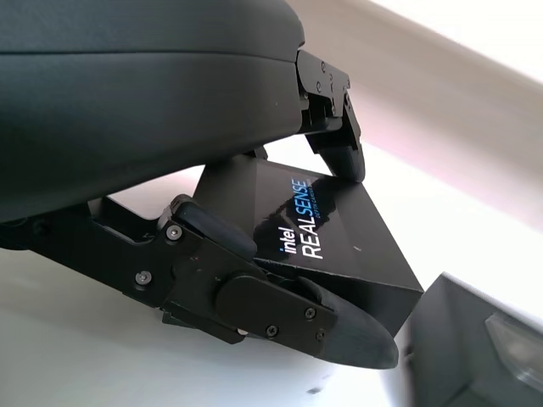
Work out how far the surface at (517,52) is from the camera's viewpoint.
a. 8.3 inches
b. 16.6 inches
b. 16.6 inches
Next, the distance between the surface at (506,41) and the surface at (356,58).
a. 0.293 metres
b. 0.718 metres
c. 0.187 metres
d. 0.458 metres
c. 0.187 metres
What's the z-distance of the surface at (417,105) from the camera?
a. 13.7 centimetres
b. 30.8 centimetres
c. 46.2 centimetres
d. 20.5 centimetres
c. 46.2 centimetres
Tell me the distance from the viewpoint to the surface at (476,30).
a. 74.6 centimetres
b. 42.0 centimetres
b. 42.0 centimetres
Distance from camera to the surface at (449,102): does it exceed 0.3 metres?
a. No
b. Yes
b. Yes
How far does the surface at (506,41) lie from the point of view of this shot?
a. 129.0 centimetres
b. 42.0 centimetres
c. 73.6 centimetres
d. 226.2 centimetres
b. 42.0 centimetres
